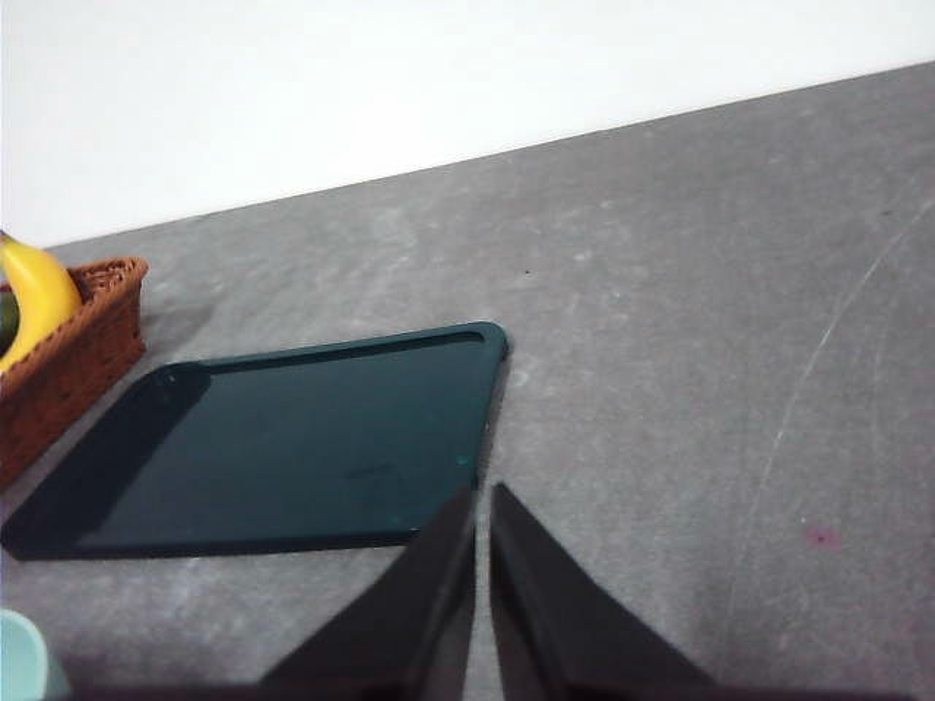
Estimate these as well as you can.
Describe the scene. A shallow dark tray lies on a grey surface with a few light scratches and a pink mark. To the left is a brown woven basket with something yellow in it, and part of a pale blue-green object shows in the lower left corner. The dark gripper fingers are at the bottom, and the background is plain white.
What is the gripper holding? Nothing
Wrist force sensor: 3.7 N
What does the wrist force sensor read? The wrist force sensor reads 3.7 N.
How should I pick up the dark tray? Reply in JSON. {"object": "dark tray", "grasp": "pinch the raised rim", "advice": "lift slowly and keep it level"}
The flat dark tray @ column 294, row 440 closer than 10 centimetres to the fingertips? Reply YES or NO. NO
